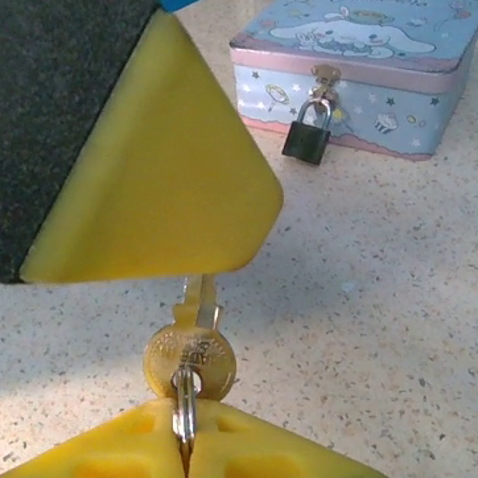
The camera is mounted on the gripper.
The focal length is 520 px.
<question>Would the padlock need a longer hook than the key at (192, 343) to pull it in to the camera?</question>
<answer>yes</answer>
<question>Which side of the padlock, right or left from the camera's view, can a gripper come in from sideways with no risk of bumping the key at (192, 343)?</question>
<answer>right</answer>
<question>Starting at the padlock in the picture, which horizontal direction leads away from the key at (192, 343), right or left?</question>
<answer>right</answer>
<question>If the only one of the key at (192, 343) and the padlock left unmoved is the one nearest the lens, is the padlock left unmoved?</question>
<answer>no</answer>
